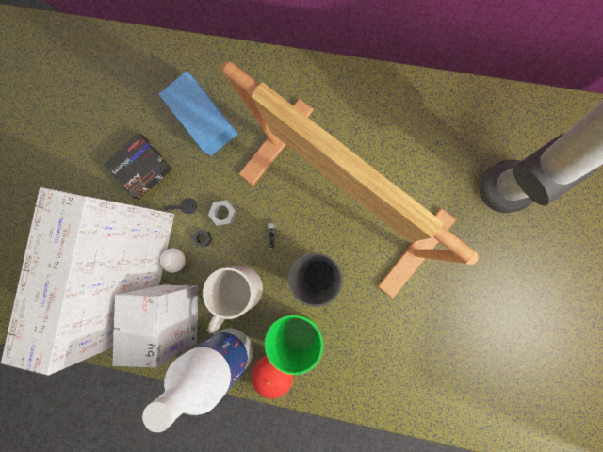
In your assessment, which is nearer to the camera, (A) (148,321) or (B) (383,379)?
(A) (148,321)

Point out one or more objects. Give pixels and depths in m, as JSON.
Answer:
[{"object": "cup", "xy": [294, 345], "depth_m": 0.757}, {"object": "key", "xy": [185, 206], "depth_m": 0.785}, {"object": "box", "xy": [198, 113], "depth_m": 0.739}]

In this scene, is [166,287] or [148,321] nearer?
[148,321]

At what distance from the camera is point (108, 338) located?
2.107ft

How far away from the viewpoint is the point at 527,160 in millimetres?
559

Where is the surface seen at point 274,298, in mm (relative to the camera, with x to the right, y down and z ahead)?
(-44, 119, 768)

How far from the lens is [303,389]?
29.79 inches

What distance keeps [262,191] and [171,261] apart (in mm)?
185

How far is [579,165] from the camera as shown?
1.548 feet

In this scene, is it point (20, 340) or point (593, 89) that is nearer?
point (20, 340)

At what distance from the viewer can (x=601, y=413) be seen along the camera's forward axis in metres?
0.714

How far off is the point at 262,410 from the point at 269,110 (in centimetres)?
115.1

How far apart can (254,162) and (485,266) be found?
40.7 cm

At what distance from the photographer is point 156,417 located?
1.545 ft

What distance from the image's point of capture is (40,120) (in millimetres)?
820

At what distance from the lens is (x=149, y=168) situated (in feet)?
2.527

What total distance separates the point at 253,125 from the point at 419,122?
27.3 centimetres

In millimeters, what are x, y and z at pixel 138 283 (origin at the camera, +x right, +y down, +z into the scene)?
(-245, 87, 701)
